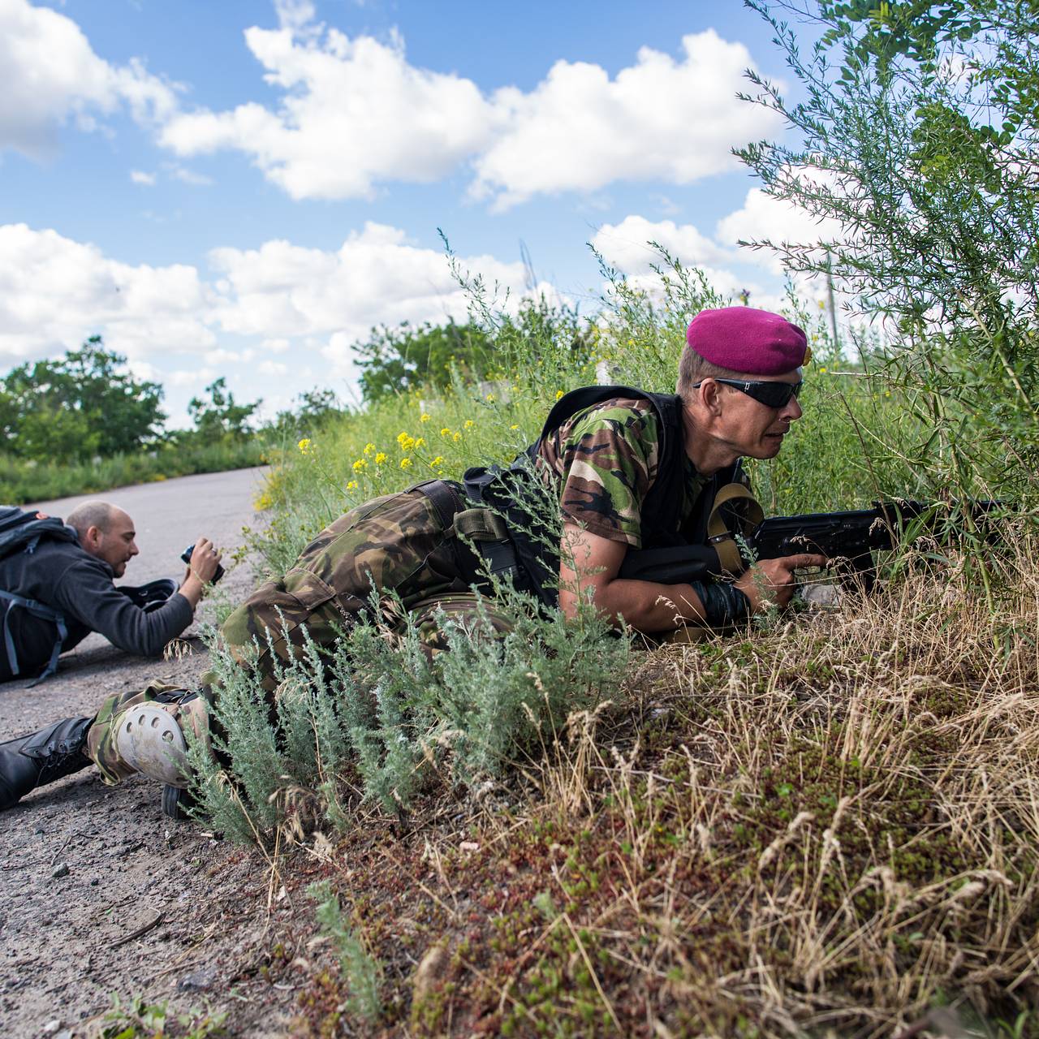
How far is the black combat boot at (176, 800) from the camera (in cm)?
285.9
